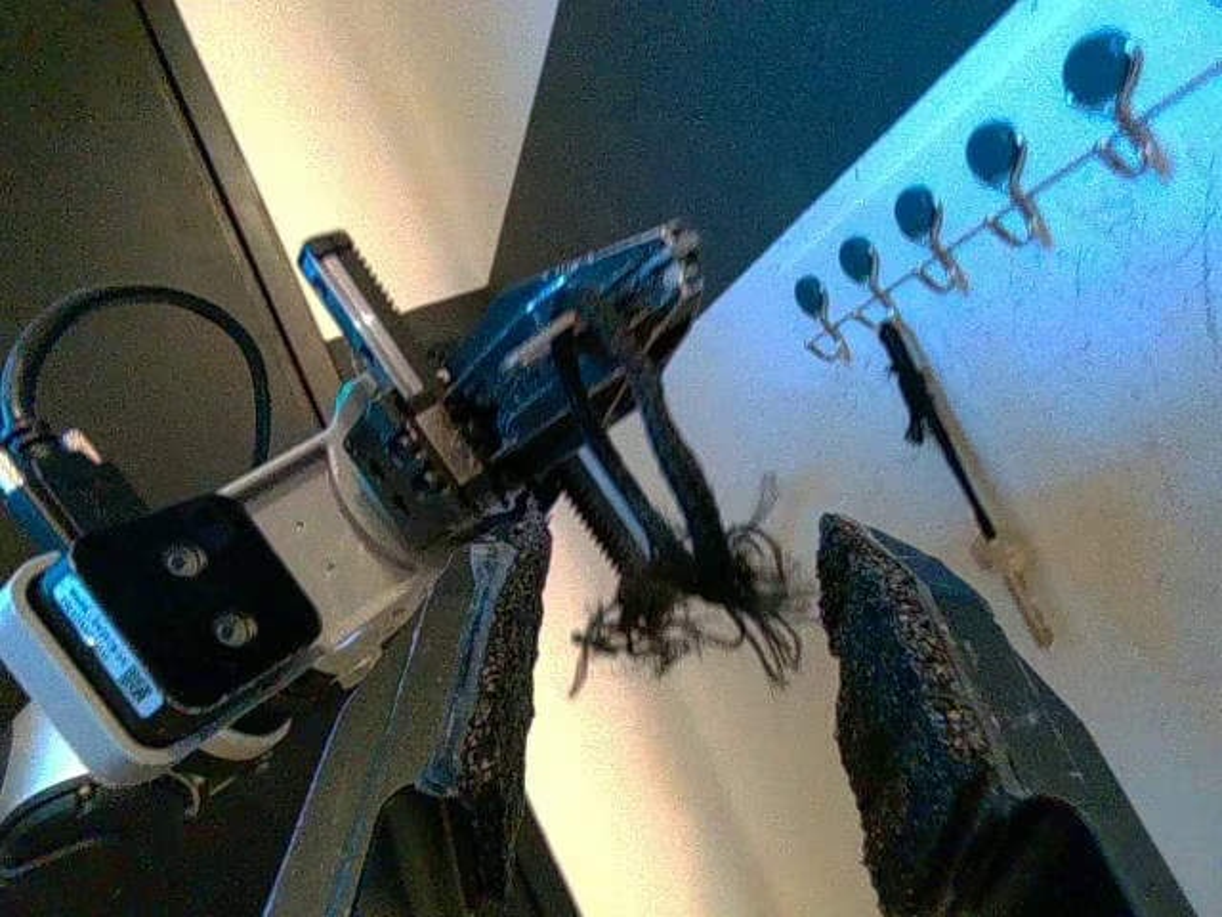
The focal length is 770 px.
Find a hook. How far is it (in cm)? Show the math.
Pixel: (919, 211)
Endpoints: (910, 187), (947, 291)
Size in pixels = sqrt((947 - 910)**2 + (291 - 187)**2) = 110 px
Actual size ~ 4.3 cm
Depth = focal length * actual size / size in pixels = 770 * 4.3 / 110 = 30.1 cm
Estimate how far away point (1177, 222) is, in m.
0.214
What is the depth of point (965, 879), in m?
0.070
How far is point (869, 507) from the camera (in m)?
0.372
